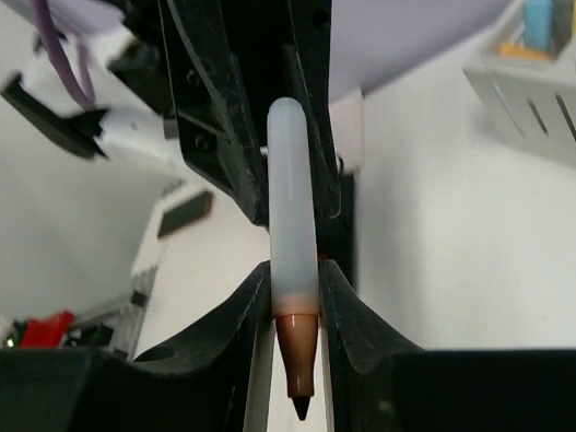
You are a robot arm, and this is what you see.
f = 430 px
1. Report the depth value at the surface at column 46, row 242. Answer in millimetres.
1217 mm
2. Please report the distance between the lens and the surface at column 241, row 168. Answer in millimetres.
160 mm
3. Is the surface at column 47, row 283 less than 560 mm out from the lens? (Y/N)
N
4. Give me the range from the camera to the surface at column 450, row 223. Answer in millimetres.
468 mm
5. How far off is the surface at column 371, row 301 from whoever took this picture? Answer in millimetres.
492 mm
